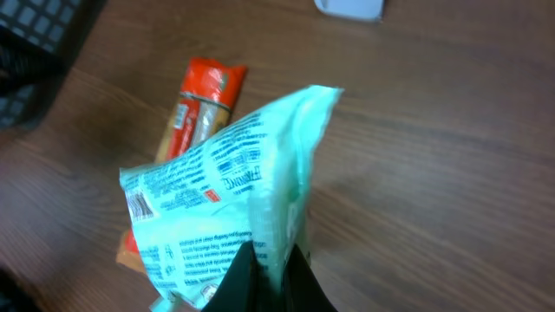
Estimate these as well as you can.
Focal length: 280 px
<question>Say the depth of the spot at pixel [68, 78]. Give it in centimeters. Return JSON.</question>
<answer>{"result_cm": 52.1}</answer>
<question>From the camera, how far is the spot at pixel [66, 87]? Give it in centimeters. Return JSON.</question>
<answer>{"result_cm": 51.8}</answer>
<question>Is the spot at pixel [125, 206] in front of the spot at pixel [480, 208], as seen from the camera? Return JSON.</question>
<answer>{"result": false}</answer>
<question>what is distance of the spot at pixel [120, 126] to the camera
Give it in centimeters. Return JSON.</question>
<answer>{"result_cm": 45.5}</answer>
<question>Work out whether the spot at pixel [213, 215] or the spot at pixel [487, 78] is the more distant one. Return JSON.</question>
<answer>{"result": "spot at pixel [487, 78]"}</answer>
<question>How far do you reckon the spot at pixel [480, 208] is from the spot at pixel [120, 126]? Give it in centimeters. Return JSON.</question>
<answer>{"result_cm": 50.1}</answer>
